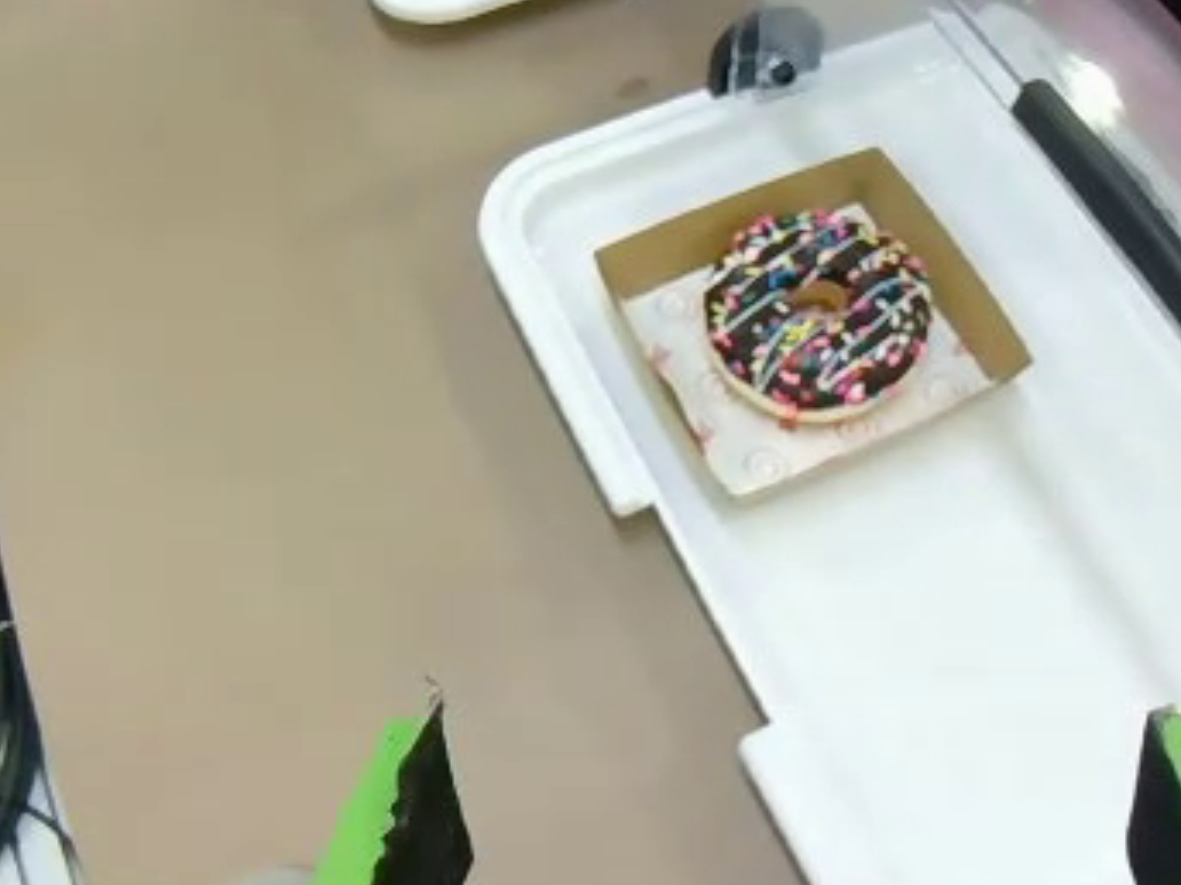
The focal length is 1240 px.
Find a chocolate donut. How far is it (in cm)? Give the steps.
Position in the image: (818, 307)
Endpoints: (718, 261), (910, 368)
Size in pixels = √((910 − 718)² + (368 − 261)²) = 220 px
True size ≈ 9.1 cm
Distance from the camera = focal length × true size / size in pixels = 1240 × 9.1 / 220 = 51.3 cm
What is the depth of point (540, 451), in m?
0.508
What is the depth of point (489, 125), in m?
0.590
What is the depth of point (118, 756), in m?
0.432
